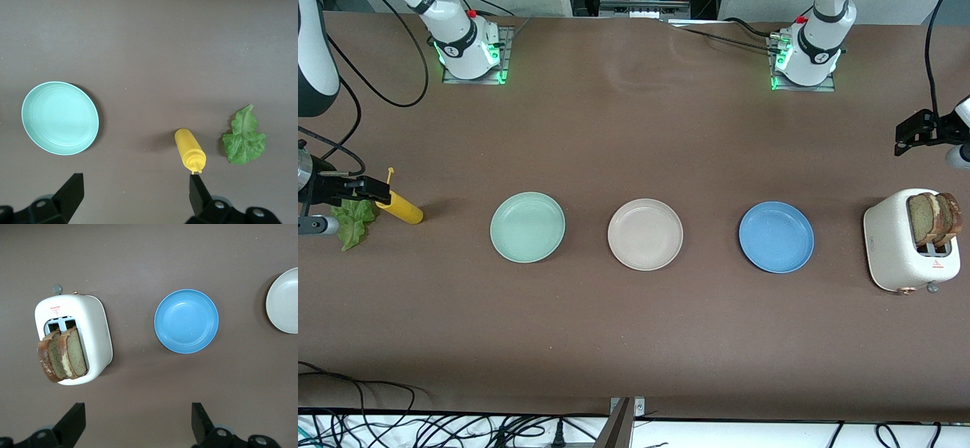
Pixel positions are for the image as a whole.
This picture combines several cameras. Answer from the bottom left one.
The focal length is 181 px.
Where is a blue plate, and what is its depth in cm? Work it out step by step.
Pixel: (186, 321)
Opposite edges: (154, 321), (218, 321)
Size in pixels = 218 - 154 = 64 px
Actual size ≈ 20.0 cm
Distance = focal length · actual size / size in pixels = 181 · 20.0 / 64 = 56.6 cm
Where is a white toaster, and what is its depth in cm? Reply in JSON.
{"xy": [95, 336], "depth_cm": 44.7}
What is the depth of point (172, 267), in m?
0.552
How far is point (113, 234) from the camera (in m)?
0.537
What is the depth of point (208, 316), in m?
0.565
